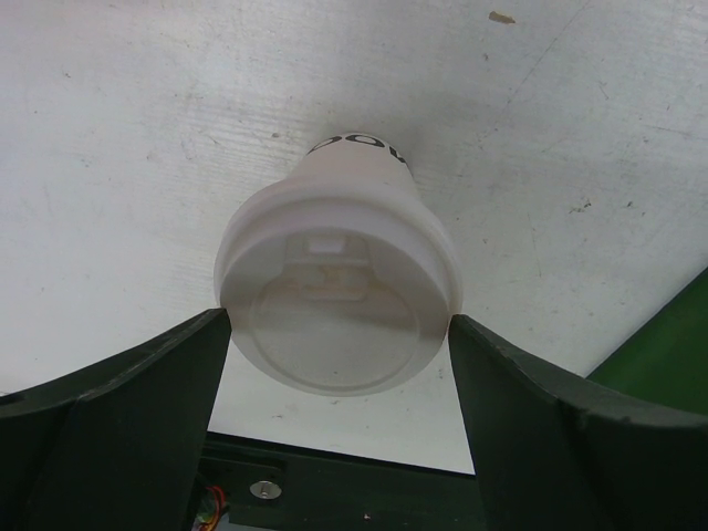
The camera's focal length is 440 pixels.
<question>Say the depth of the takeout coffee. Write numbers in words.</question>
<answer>Fourteen centimetres</answer>
